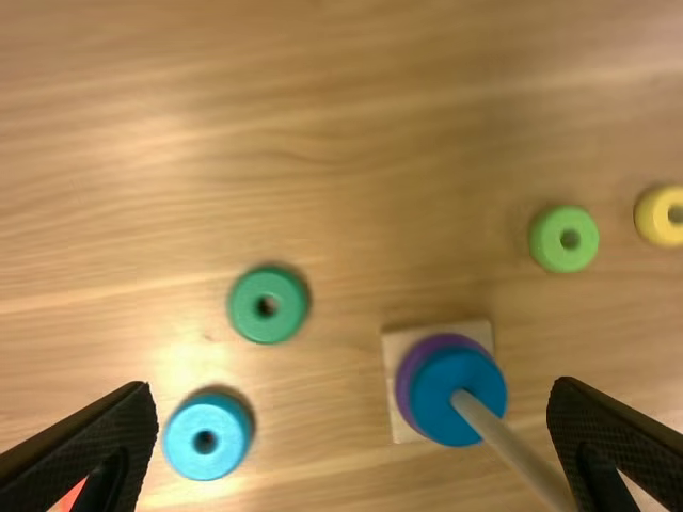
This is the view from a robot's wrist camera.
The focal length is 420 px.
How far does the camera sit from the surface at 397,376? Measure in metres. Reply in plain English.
The distance from the camera to the surface at 397,376 is 0.297 metres.
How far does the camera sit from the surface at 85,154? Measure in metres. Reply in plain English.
The distance from the camera to the surface at 85,154 is 0.306 metres.
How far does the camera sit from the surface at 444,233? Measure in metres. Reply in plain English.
The distance from the camera to the surface at 444,233 is 0.332 metres.
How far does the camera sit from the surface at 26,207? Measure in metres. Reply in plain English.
The distance from the camera to the surface at 26,207 is 0.303 metres.
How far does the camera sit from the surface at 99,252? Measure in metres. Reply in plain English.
The distance from the camera to the surface at 99,252 is 0.308 metres.
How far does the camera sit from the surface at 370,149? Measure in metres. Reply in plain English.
The distance from the camera to the surface at 370,149 is 0.325 metres.
